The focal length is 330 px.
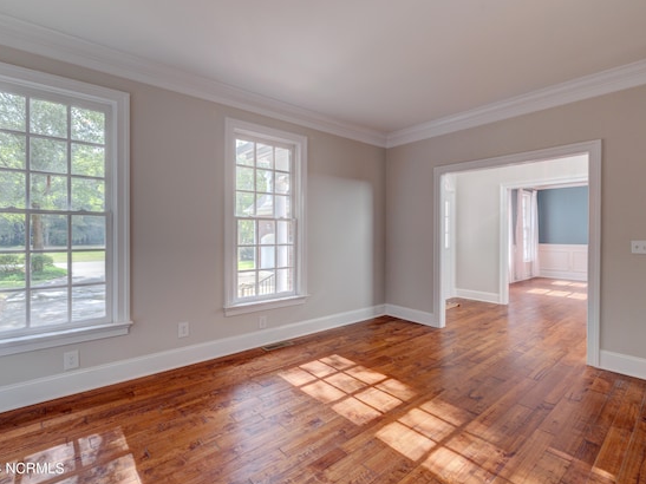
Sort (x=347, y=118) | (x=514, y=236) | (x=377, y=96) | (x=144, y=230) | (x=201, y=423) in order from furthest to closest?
1. (x=514, y=236)
2. (x=347, y=118)
3. (x=377, y=96)
4. (x=144, y=230)
5. (x=201, y=423)

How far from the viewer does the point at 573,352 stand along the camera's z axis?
3.48 meters

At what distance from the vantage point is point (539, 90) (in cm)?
332

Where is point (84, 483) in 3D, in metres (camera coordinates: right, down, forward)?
(-1.22, 1.24, 1.78)

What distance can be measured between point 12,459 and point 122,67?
2870 millimetres

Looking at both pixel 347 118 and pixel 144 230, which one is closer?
pixel 144 230

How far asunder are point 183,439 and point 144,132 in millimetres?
2494

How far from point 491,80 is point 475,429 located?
3.03 m

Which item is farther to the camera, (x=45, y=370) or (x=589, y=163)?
(x=589, y=163)

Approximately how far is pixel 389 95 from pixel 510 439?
3240 millimetres

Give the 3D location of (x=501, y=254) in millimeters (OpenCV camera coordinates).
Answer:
(3266, 220, 5916)

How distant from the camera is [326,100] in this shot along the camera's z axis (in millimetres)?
3754

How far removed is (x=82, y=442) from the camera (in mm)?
2126

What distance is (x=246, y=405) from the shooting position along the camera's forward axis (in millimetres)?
2522

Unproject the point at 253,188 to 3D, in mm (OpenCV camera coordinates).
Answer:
(-781, -615, 3806)

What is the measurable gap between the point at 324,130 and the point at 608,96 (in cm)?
298

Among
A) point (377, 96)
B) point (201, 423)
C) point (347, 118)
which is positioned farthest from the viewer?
point (347, 118)

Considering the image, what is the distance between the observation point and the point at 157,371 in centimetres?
311

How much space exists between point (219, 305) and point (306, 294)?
3.67 feet

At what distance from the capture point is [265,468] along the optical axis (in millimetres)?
1853

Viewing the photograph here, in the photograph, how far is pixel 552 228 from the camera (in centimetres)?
951

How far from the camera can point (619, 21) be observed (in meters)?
2.22

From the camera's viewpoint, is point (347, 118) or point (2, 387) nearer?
point (2, 387)
